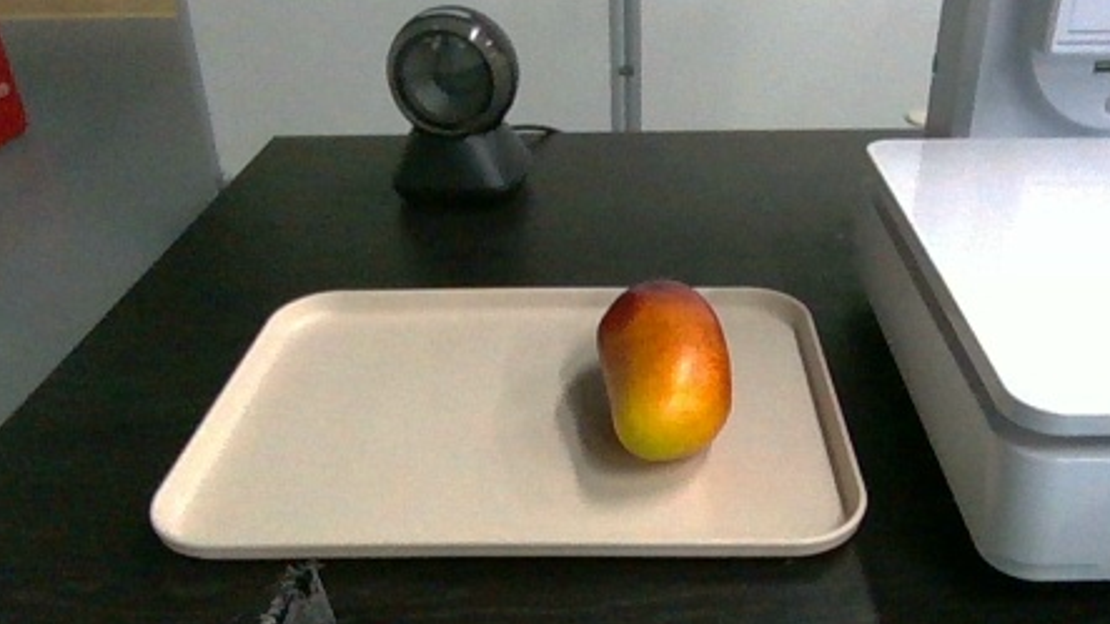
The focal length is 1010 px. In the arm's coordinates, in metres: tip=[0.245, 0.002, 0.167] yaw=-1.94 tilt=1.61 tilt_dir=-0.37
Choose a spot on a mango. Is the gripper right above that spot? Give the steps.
Mango: at (667, 369)
Going straight down, the gripper lands: below the image
Offset right in the image: about 0.005 m
Offset up in the image: about 0.308 m
Image right, in the arm's axes = (cos(yaw), sin(yaw)) = (cos(-1.94), sin(-1.94)) = (-0.361, -0.933)
Image up, in the arm's axes = (-sin(yaw), cos(yaw)) = (0.933, -0.361)
Move = offset right * image right + offset up * image up = 0.005 * (-0.361, -0.933) + 0.308 * (0.933, -0.361) = (0.286, -0.116) m
Goal = tip + move = (0.245, 0.002) + (0.286, -0.116) = (0.531, -0.114) m
Distance to move = sqrt(0.286^2 + (-0.116)^2) = 0.309 m
Lined up (within 0.02 m)? 0.309 >= 0.02, so no
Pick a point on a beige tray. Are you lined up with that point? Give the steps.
Beige tray: at (394, 444)
Going straight down, the gripper lands: below the image
Offset right in the image: about -0.123 m
Offset up in the image: about 0.323 m
Image right, in the arm's axes = (cos(yaw), sin(yaw)) = (cos(-1.94), sin(-1.94)) = (-0.361, -0.933)
Image up, in the arm's axes = (-sin(yaw), cos(yaw)) = (0.933, -0.361)
Move = offset right * image right + offset up * image up = -0.123 * (-0.361, -0.933) + 0.323 * (0.933, -0.361) = (0.346, -0.002) m
Goal = tip + move = (0.245, 0.002) + (0.346, -0.002) = (0.591, 0.000) m
Distance to move = sqrt(0.346^2 + (-0.002)^2) = 0.346 m
Lined up (within 0.02 m)? 0.346 >= 0.02, so no
